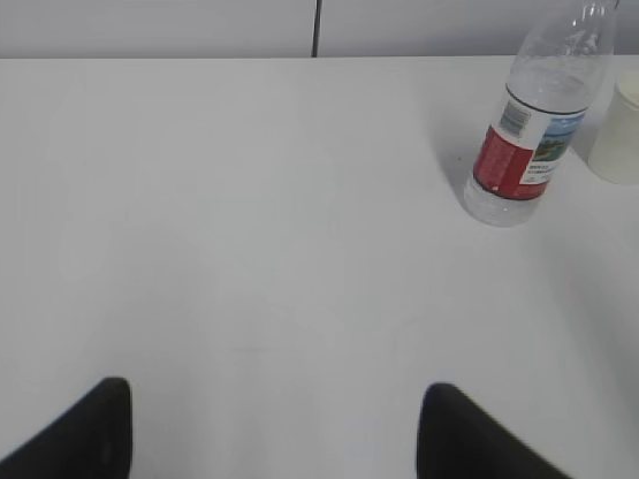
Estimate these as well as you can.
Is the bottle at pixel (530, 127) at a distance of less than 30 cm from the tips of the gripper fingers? nope
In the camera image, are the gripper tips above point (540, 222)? nope
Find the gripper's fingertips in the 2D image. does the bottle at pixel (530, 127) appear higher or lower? higher
